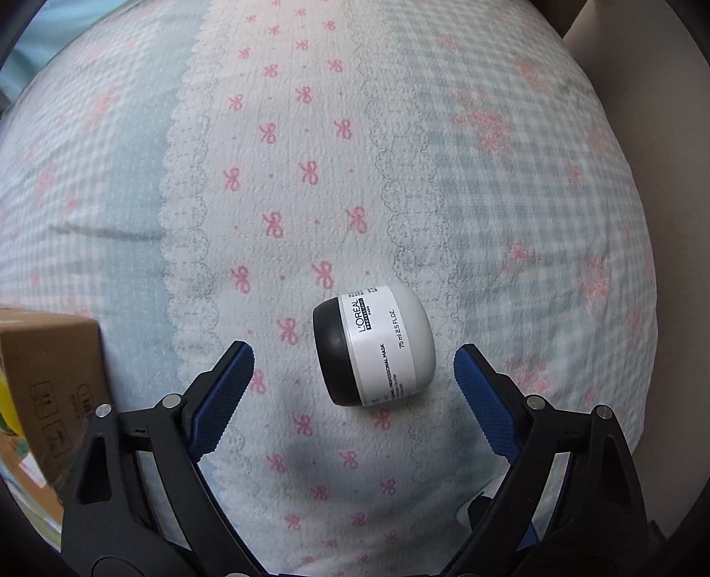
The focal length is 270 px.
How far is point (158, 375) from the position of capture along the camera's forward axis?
135mm

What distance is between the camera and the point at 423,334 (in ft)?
0.34

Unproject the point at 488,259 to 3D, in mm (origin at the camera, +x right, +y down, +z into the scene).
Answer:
(82, -7, 156)

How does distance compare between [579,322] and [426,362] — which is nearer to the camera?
[426,362]

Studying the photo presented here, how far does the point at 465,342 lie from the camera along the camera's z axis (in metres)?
0.15

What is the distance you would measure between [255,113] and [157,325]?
0.494 feet

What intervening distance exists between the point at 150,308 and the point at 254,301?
76 millimetres

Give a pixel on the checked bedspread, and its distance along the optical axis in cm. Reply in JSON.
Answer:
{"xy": [510, 177], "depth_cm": 16.1}

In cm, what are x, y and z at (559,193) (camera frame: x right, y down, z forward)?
(16.1, -6.2, 16.5)

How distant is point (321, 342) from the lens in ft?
0.35

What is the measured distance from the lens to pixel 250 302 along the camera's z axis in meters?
0.14

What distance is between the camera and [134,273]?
0.446 feet

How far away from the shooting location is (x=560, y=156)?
0.17m

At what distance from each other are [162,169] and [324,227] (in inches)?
4.77

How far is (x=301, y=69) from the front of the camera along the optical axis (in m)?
0.15

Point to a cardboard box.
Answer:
(48, 381)

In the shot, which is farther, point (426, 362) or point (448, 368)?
point (448, 368)

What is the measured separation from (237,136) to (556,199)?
233 millimetres
